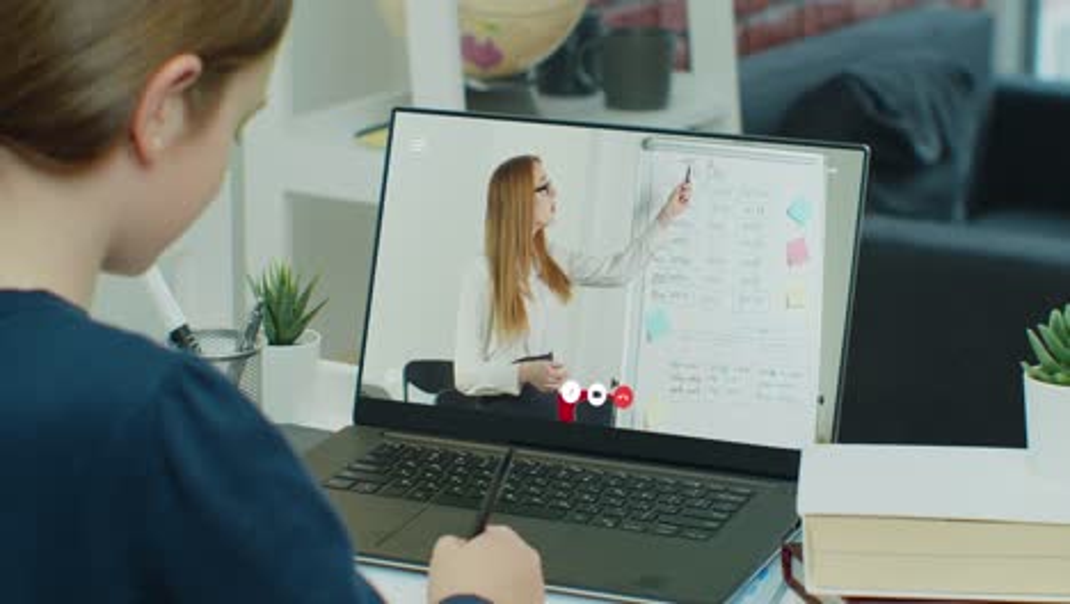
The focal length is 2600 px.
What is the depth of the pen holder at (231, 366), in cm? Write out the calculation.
Edges: (193, 330), (259, 388)
True size ≈ 6.6 cm
Size in the image = √((259 − 193)² + (388 − 330)²) = 88 px
Distance = focal length × true size ÷ size in the image = 2600 × 6.6 ÷ 88 = 195.0 cm
